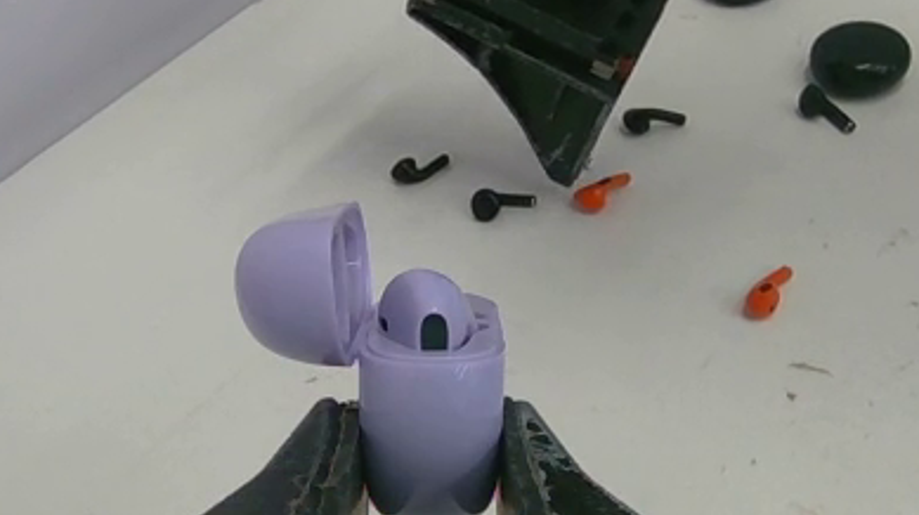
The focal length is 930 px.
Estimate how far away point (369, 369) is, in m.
0.12
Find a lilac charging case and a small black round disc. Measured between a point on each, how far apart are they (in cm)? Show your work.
Lilac charging case: at (424, 348), depth ≈ 12.5 cm
Small black round disc: at (861, 60), depth ≈ 47.3 cm
Gap across the image ≈ 25.9 cm
Depth gap = 47.3 − 12.5 = 34.8 cm
Straight-line distance = √(gap across the image² + depth gap²) = √(25.9² + 34.8²) = 43.4 cm
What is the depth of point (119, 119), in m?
0.60
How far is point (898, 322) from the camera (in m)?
0.39
